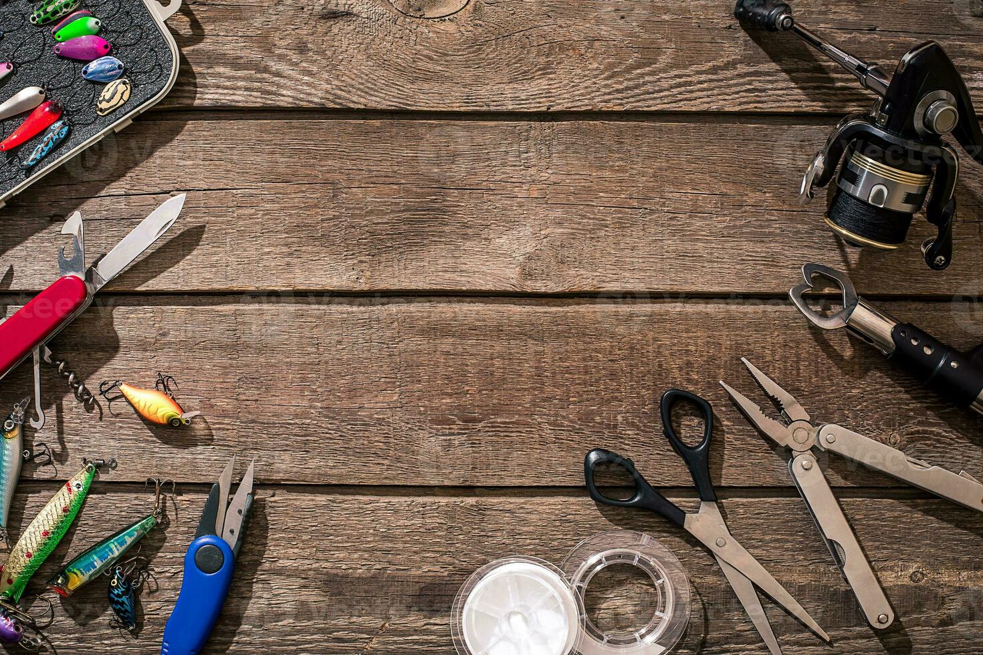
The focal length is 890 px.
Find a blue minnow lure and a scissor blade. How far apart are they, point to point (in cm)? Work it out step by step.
Blue minnow lure: pixel (124, 597), depth ≈ 43.5 cm
Scissor blade: pixel (766, 583), depth ≈ 44.0 cm
Offset in the image plane ≈ 31.6 cm
Depth offset = 44.0 − 43.5 = 0.5 cm
Distance = √(offset in the image plane² + depth offset²) = √(31.6² + 0.5²) = 31.6 cm
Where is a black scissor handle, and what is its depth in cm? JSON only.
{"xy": [688, 452], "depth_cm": 44.5}
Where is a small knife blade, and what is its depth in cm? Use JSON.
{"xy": [138, 240], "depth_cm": 45.0}
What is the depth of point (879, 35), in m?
0.464
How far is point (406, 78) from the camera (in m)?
0.459
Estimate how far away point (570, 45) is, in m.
0.460
